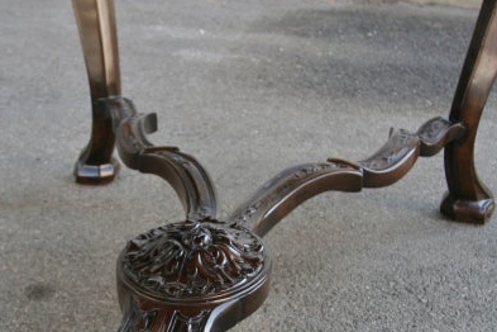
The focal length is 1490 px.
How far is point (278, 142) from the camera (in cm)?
247.0
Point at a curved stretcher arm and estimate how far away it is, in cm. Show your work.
Location: (344, 174)
Opposite edges: (230, 219), (463, 128)
Size in pixels = sqrt((463 - 230)**2 + (219 - 128)**2) = 250 px
True size ~ 32.8 cm
Depth = focal length * true size / size in pixels = 1490 * 32.8 / 250 = 195.5 cm
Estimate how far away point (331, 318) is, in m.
1.90
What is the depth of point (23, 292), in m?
1.96
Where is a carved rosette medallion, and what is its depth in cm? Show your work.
Location: (194, 264)
Opposite edges: (119, 268), (268, 261)
Size in pixels = sqrt((268 - 119)**2 + (268 - 261)**2) = 149 px
True size ~ 16.4 cm
Depth = focal length * true size / size in pixels = 1490 * 16.4 / 149 = 164.0 cm
